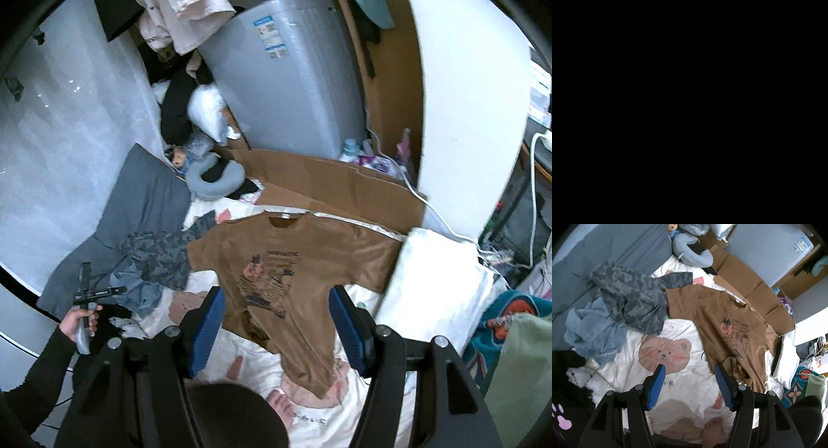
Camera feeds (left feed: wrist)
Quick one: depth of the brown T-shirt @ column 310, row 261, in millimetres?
696 millimetres
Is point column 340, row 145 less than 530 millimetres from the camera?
no
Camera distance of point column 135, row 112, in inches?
26.9 inches
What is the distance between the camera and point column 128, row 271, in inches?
31.3 inches
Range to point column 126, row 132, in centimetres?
70.0 centimetres
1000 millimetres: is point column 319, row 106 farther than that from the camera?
no
